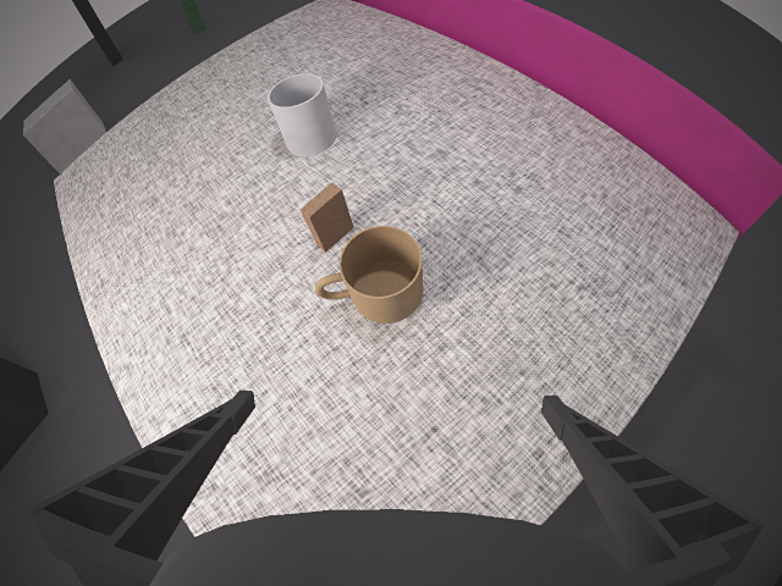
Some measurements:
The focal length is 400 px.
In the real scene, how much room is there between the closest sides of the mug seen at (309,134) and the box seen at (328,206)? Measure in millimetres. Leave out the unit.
148
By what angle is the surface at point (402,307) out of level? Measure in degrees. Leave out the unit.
90
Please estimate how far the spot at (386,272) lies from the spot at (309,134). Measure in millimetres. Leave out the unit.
257
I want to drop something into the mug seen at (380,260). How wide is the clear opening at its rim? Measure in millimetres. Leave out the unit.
87
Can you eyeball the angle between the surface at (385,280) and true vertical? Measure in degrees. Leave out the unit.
90
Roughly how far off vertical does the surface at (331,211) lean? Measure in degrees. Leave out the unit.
0
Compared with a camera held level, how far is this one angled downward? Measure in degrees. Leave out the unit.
65
